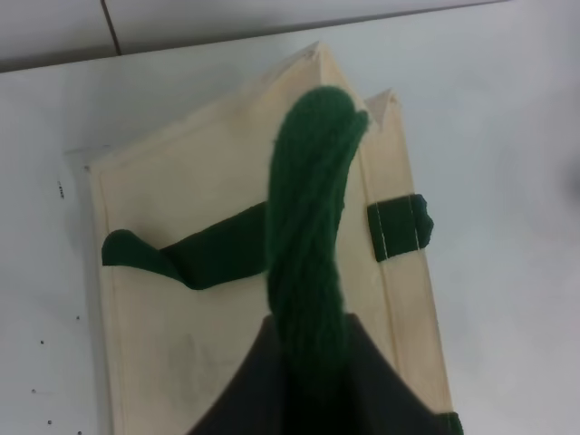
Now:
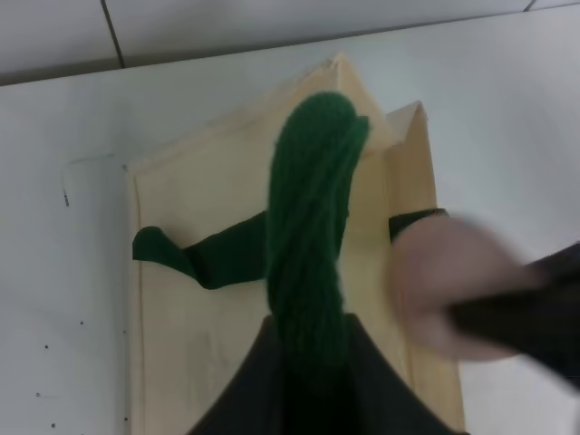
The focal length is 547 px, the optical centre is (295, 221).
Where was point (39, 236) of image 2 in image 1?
[34, 228]
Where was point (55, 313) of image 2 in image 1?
[51, 307]
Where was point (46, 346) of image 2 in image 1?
[42, 341]
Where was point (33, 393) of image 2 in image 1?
[28, 390]
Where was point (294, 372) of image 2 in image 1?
on the gripper
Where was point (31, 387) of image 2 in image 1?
[26, 383]
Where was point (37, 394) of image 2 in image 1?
[33, 390]
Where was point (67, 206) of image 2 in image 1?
[61, 197]
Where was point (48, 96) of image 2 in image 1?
[42, 84]
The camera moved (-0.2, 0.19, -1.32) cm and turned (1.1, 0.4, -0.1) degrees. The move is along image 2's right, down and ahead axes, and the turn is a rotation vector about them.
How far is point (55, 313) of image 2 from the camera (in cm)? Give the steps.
Same point in image 1: (51, 307)
Lens distortion: small
Without the rotation = (51, 307) rotated by (-1.1, -0.4, 0.1) degrees = (45, 318)
Disparity in x = 45 - 55 = -10 px
Pixels from centre = 45 - 295 = -250 px
Depth = (focal length * move right - pixels from centre * move ahead) / disparity = (547 * (-0.2) - (-250) * (-1.32)) / (-10) = (-109.4 - 330) / (-10) = -439.4 / (-10) = 43.9 cm
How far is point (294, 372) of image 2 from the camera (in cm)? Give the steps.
Same point in image 1: it moves with the camera, so can't triangulate
Depth: about 9.7 cm
